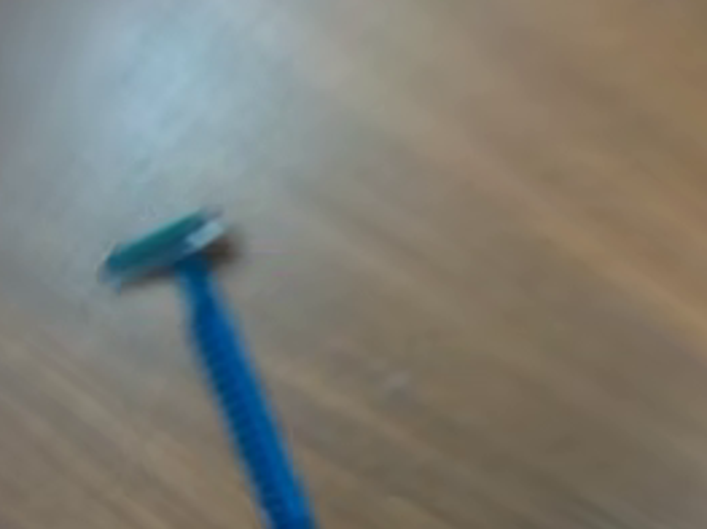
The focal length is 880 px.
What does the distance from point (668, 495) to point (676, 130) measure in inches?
4.98

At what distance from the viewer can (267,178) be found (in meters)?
0.292

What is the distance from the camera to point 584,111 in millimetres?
293

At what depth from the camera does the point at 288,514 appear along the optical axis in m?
0.285

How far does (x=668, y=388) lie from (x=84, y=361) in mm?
193

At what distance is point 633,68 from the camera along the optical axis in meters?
0.293

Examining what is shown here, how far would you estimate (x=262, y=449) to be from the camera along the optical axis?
0.286 meters

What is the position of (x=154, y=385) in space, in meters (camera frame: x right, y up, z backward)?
(-0.063, -0.039, -0.290)

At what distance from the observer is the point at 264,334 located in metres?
0.290

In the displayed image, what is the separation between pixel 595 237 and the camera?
29.1 cm

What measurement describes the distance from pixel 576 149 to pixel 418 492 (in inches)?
5.02

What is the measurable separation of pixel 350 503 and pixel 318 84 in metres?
0.138

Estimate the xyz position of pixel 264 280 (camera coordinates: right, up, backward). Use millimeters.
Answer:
(-28, -5, -291)

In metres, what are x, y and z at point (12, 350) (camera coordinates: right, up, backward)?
(-0.107, -0.028, -0.291)

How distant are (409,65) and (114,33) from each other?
96mm

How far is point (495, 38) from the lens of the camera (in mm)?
294

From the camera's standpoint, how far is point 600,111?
11.53 inches

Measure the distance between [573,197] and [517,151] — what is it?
0.081 feet
